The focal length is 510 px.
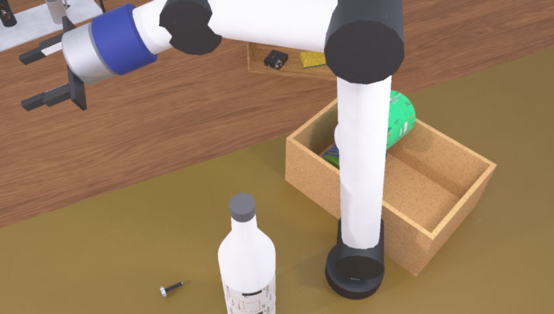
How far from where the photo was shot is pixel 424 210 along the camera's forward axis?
0.939 metres

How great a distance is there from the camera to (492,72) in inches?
47.03

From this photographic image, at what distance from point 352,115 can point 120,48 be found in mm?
269

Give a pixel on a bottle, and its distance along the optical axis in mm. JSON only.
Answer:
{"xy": [247, 261], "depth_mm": 637}

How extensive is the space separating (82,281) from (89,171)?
100.5cm

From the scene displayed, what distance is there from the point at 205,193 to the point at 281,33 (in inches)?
20.20

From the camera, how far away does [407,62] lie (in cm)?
216.7

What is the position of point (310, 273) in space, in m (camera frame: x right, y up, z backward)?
(0.057, -0.197, -0.859)

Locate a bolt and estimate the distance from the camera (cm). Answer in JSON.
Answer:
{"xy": [169, 288], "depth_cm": 82.8}

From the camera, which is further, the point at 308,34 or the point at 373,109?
the point at 373,109

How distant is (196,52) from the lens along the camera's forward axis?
1.945 feet

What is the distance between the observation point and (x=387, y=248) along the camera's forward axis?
868mm

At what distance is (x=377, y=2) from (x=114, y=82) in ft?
5.916

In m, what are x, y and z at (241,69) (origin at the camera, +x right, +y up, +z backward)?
(-0.150, 0.370, -2.139)

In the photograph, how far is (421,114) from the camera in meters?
1.103

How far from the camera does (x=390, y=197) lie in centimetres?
95.7

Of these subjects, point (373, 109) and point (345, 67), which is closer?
point (345, 67)

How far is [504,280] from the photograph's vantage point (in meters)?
0.851

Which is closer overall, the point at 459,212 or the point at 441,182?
the point at 459,212
